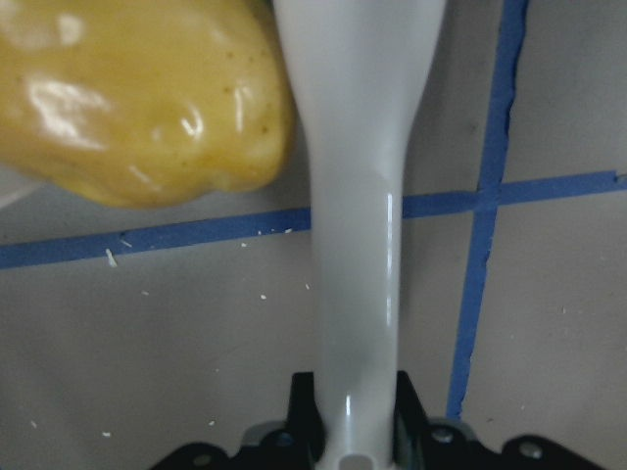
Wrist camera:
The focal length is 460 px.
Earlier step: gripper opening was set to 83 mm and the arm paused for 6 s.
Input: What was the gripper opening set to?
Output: 83 mm
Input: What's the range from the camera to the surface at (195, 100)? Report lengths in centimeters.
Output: roughly 10.6 cm
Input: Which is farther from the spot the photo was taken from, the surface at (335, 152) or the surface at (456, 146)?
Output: the surface at (456, 146)
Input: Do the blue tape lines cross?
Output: Yes, two strips of blue tape cross on the right side.
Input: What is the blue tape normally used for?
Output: Tape like this is normally used for marking or masking areas on a surface.
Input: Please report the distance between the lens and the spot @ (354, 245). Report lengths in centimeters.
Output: roughly 11.4 cm
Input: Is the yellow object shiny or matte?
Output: The yellow object is shiny.
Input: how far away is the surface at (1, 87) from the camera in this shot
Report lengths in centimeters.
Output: roughly 9.8 cm
